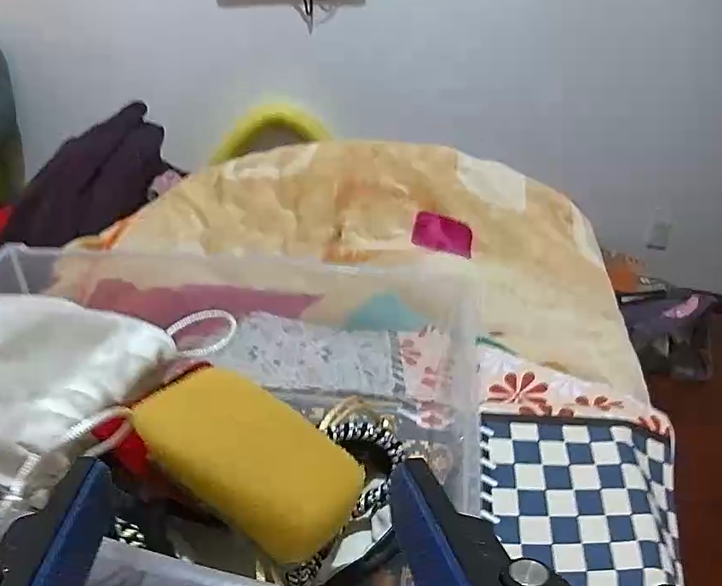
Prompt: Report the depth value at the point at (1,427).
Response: Roughly 5.0 inches.

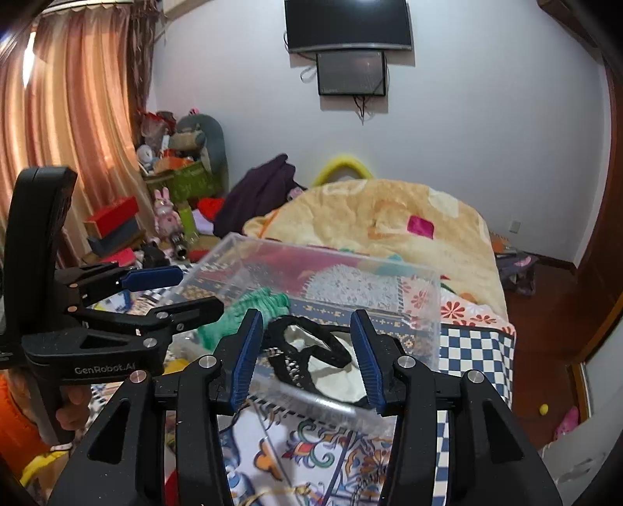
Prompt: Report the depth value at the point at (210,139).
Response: Roughly 58.0 inches.

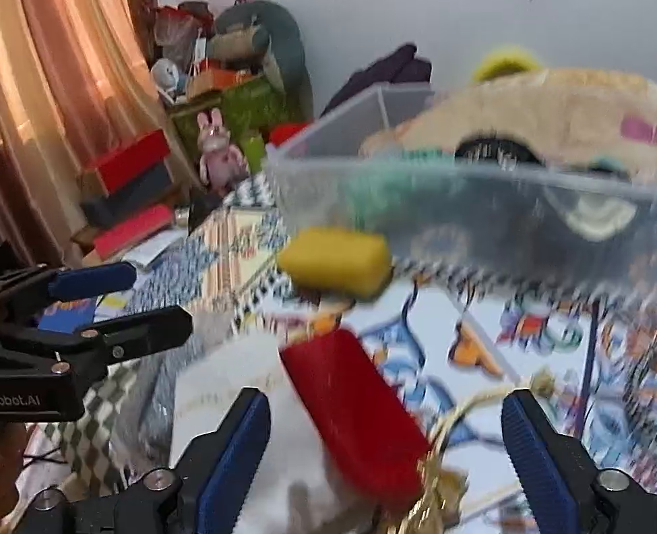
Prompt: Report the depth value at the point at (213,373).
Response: Roughly 6.8 inches.

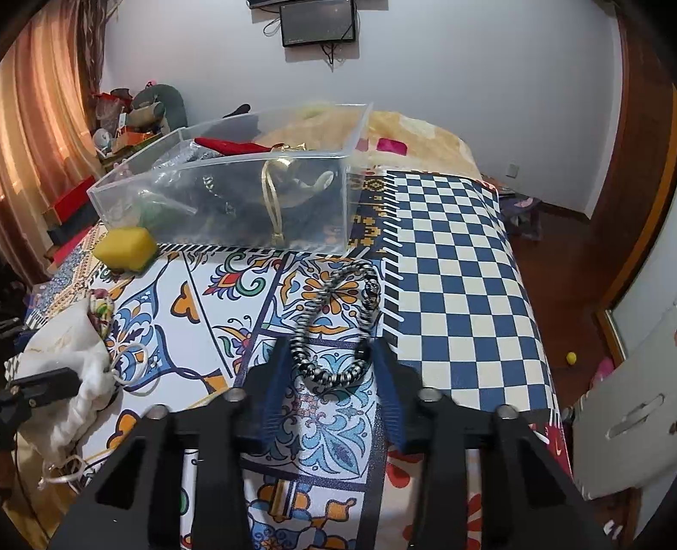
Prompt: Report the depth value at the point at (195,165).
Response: Roughly 5.3 inches.

